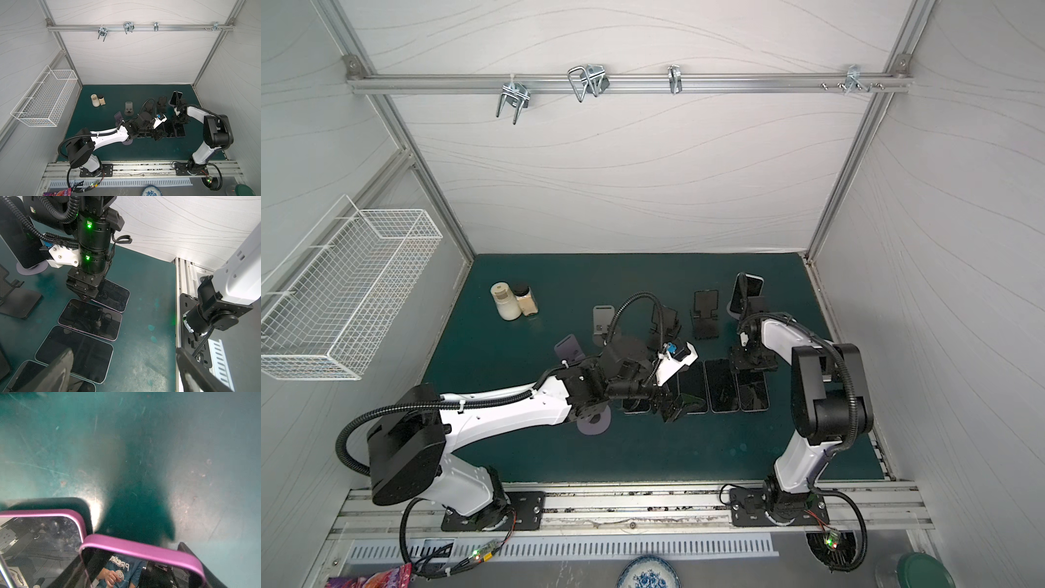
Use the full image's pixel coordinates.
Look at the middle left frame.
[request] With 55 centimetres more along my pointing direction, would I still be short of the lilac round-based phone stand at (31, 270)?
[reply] Nope
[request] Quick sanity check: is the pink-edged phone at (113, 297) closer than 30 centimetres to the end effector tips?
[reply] Yep
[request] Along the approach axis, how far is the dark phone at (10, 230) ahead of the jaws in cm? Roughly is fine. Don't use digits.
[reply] Twenty-two centimetres
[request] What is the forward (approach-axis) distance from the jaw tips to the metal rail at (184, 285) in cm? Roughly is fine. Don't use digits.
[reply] Thirty-two centimetres
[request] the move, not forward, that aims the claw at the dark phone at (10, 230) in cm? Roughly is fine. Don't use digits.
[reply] Twenty-five centimetres to the left; nine centimetres up
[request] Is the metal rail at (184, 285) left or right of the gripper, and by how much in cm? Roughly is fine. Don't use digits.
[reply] Twenty-three centimetres to the right
